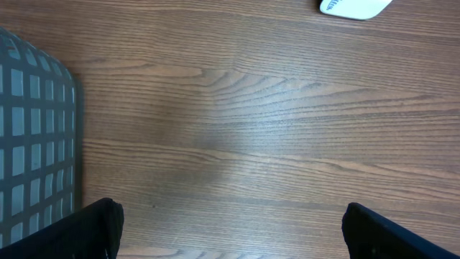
How far to go forward till I'm level with the grey basket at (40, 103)?

0.154 metres along the approach axis.

In this wrist-cam shot, is the grey basket on the left or the right side of the fingers?

I'm going with left.

